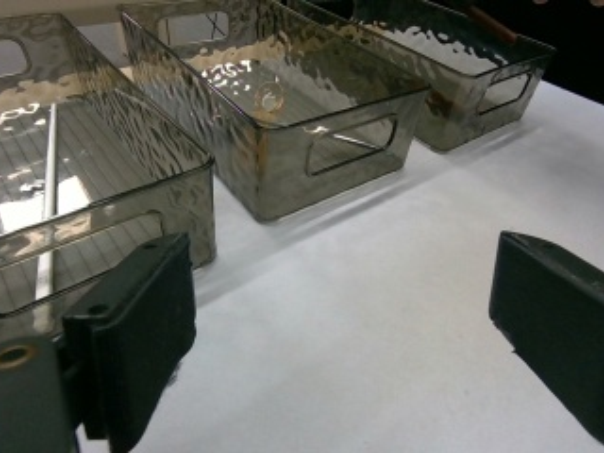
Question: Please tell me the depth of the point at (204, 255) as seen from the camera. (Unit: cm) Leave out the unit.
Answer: 25.4

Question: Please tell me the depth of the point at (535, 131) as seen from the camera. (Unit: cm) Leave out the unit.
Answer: 43.6

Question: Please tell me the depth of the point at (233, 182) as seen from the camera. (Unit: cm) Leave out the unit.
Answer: 30.3

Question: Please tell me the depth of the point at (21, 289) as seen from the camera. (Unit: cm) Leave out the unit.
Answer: 23.3

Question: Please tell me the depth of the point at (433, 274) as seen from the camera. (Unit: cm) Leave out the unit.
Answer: 27.1

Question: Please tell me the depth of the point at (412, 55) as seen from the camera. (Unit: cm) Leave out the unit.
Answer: 36.4

